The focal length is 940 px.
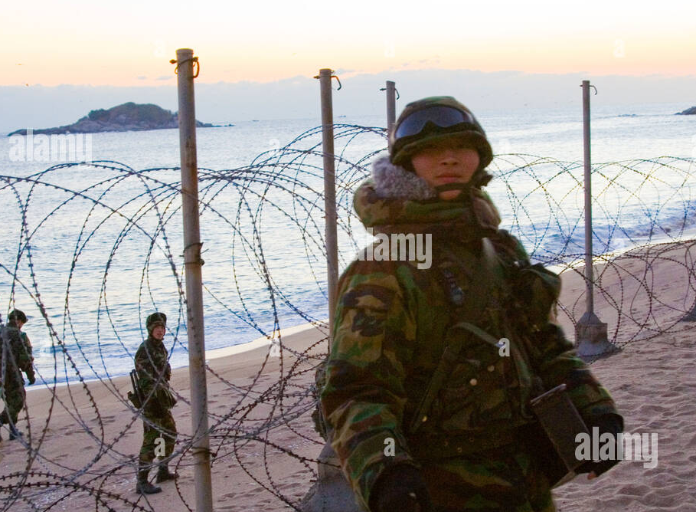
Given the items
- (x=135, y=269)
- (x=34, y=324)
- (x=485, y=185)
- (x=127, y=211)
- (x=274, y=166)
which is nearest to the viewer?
(x=485, y=185)

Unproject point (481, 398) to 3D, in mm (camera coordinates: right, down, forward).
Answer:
(351, 372, 2432)

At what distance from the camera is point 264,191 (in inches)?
174

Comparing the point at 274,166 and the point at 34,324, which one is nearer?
the point at 274,166

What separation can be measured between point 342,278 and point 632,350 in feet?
22.9

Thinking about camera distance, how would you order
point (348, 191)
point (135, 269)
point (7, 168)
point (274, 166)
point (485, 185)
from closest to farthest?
point (485, 185) → point (274, 166) → point (348, 191) → point (135, 269) → point (7, 168)

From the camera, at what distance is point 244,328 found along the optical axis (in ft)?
51.0

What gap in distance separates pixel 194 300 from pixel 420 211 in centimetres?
153

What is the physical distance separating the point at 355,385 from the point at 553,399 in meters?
0.56

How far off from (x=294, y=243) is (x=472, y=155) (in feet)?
76.5

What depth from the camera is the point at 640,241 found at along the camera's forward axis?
2235 cm

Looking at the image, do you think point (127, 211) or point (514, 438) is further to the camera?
point (127, 211)

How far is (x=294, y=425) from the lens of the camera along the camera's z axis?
8192mm

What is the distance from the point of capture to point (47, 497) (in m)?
7.04

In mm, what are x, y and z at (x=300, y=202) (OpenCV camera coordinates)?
(-219, -246, 4360)

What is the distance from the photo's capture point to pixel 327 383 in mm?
2393

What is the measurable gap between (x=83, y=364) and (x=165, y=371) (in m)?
7.80

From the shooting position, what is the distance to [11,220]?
34.7m

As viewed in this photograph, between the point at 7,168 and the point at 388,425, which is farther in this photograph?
the point at 7,168

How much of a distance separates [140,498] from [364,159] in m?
2.96

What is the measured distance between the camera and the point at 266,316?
16.9 m

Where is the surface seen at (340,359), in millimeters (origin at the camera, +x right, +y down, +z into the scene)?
(-19, 258, 2346)

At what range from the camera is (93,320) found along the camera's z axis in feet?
55.9
